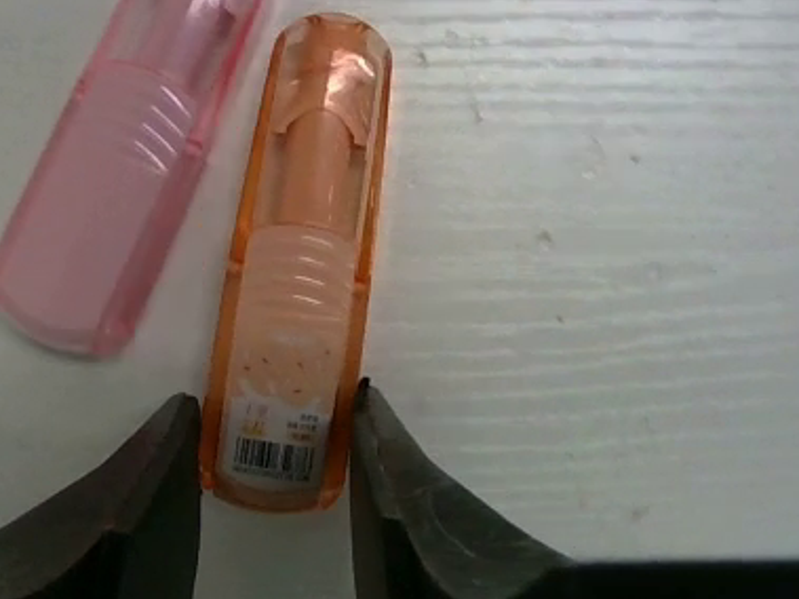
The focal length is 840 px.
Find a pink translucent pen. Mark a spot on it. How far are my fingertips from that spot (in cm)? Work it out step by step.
Where the fingertips would meet: pixel (278, 409), depth ≈ 14.9 cm
Pink translucent pen: pixel (81, 254), depth ≈ 14.2 cm
Forward = object depth − fingertip depth = 14.2 − 14.9 = -0.7 cm
Right of the fingertips ≈ -3.4 cm
Down from the fingertips ≈ -2.7 cm
Total distance = √(forward² + right² + down²) = √((-0.7)² + (-3.4)² + (-2.7)²) = 4.4 cm
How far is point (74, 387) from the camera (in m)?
0.15
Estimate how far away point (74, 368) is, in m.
0.15
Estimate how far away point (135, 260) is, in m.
0.14
